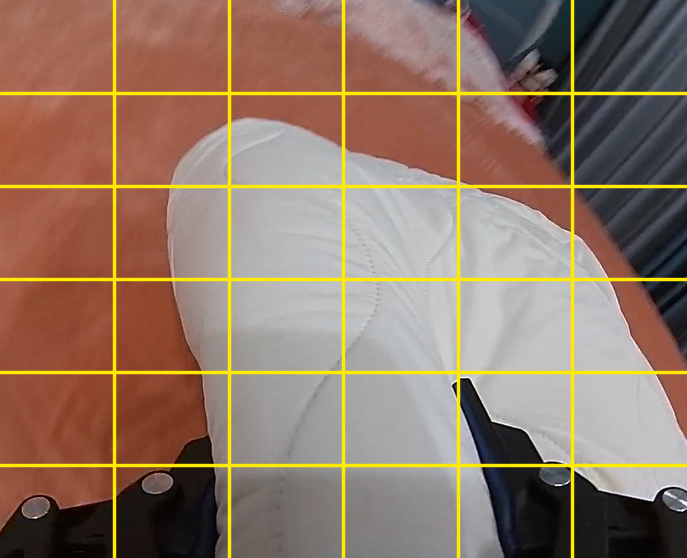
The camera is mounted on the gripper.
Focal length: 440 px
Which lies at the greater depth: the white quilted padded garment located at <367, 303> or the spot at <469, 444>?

The white quilted padded garment located at <367, 303> sits farther back.

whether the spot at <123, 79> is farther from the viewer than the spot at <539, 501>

Yes

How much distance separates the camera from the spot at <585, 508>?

Roughly 6.2 cm.

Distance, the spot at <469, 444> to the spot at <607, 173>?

Estimated: 204.9 cm.

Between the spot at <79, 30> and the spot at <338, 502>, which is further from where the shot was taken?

The spot at <79, 30> lies farther out.

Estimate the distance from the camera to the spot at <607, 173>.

Roughly 168.5 cm.

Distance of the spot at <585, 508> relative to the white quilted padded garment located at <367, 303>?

roughly 7.2 cm

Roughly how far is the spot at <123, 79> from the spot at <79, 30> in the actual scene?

About 16.4 cm apart.

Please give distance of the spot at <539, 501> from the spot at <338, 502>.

They're about 4.0 cm apart.

